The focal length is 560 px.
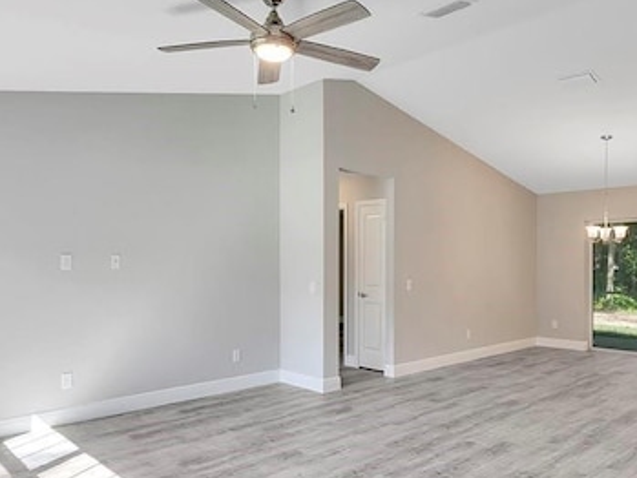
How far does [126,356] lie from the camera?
5.20 meters

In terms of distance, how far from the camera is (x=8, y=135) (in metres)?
4.66

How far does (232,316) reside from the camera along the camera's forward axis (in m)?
5.94

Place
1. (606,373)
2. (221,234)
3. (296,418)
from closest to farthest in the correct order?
(296,418) < (221,234) < (606,373)

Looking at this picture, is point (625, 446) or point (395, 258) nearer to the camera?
point (625, 446)

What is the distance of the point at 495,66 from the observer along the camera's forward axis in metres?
5.50

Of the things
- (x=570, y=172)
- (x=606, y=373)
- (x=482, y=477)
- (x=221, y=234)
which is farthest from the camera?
(x=570, y=172)

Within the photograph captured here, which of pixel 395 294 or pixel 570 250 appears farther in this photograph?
pixel 570 250

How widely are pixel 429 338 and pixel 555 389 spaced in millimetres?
1666

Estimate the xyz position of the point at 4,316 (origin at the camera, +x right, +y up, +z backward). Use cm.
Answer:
(-253, -63, -456)

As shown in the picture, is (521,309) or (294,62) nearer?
(294,62)

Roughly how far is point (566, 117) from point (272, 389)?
4568mm

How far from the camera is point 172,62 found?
14.9 ft

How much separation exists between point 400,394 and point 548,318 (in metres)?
4.48

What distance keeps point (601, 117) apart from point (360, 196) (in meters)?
2.97

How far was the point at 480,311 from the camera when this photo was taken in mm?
8019

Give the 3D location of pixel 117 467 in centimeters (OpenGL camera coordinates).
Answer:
(-138, -159, -384)

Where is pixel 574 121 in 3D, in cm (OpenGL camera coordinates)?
(301, 137, -653)

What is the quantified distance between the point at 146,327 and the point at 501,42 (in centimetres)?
419

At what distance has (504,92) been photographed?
6058 mm

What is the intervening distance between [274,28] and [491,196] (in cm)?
584

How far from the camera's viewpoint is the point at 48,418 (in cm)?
472

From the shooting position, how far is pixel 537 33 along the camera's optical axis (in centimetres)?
480
